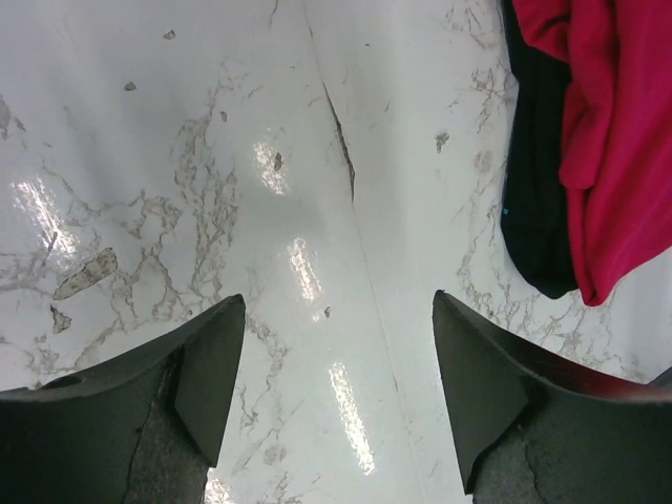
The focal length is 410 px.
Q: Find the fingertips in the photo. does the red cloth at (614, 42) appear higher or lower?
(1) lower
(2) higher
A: 2
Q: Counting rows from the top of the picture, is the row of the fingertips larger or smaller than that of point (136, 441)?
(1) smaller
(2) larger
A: 1
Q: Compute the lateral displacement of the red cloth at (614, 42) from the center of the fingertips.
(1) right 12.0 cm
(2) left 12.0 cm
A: 1
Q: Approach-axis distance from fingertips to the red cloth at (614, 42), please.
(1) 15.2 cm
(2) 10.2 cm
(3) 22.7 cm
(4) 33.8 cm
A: 2
